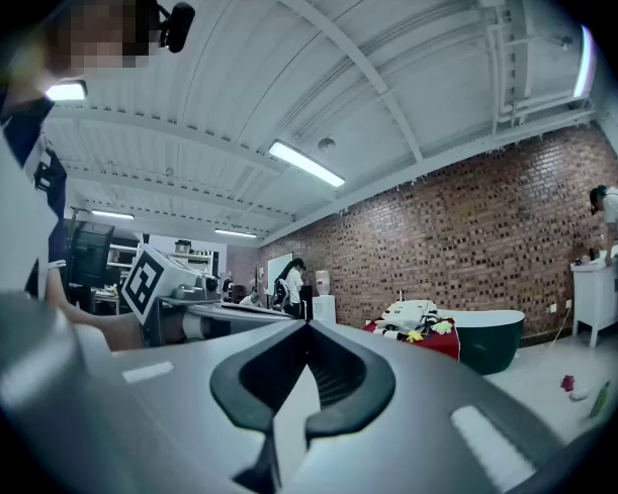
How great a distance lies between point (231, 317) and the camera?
0.119 meters

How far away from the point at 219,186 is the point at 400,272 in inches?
134.82

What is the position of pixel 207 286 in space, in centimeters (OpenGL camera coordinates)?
(-12.5, -4.9, -16.5)

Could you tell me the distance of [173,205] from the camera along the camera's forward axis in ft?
9.508

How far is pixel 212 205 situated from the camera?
2990mm

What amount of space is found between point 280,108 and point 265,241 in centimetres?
421.9

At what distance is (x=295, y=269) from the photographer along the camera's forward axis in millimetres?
2333

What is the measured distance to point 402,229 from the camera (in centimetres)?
198.9

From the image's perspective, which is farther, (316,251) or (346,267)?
(316,251)

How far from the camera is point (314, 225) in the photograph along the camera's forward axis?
3.428 metres

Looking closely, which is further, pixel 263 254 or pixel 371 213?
pixel 263 254

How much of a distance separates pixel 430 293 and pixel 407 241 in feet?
2.493

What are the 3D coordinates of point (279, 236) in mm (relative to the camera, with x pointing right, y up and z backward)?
(-881, 305, -4510)

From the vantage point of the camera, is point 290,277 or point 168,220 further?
point 168,220

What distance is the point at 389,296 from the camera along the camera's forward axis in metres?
2.009

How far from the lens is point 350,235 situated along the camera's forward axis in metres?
2.663

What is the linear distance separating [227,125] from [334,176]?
59.69 inches

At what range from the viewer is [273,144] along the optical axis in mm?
1372

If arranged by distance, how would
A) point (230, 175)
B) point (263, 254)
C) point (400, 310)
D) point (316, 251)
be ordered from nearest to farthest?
point (400, 310), point (230, 175), point (316, 251), point (263, 254)

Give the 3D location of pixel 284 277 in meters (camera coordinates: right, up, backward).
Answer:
(-0.371, -0.465, -2.284)

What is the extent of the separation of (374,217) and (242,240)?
4058mm

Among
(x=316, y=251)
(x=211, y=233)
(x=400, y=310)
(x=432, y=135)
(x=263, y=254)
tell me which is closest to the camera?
(x=400, y=310)

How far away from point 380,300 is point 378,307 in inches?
4.63
